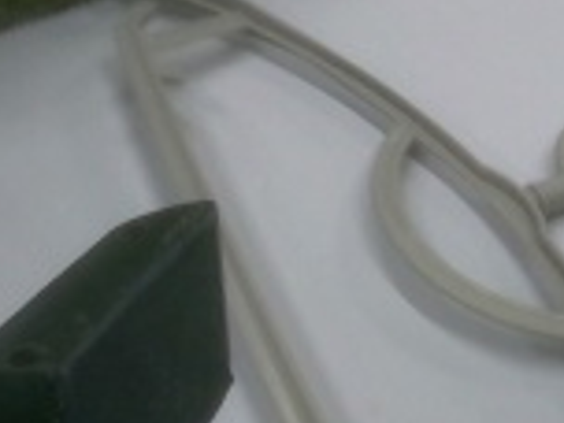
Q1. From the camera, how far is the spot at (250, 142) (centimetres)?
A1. 32.0 centimetres

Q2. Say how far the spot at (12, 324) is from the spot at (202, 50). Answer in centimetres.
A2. 30.6 centimetres

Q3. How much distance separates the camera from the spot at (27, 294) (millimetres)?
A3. 276 millimetres

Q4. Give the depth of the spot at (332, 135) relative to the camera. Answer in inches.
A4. 12.5 inches

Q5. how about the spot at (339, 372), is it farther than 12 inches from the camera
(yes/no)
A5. no

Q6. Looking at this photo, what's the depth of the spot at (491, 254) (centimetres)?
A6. 26.4 centimetres

